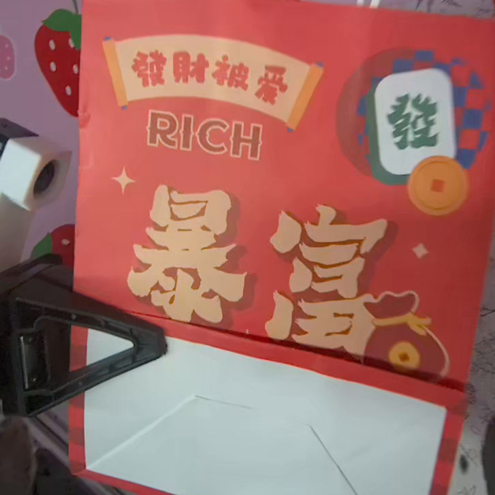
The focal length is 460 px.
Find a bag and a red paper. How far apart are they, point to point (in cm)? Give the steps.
Bag: at (295, 134), depth ≈ 21.6 cm
Red paper: at (269, 219), depth ≈ 22.7 cm
Offset in the image plane ≈ 4.0 cm
Depth offset = 22.7 − 21.6 = 1.1 cm
Total distance = √(offset in the image plane² + depth offset²) = √(4.0² + 1.1²) = 4.1 cm
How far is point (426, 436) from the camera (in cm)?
22.6
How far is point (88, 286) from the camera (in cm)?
24.7
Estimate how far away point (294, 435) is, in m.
0.246
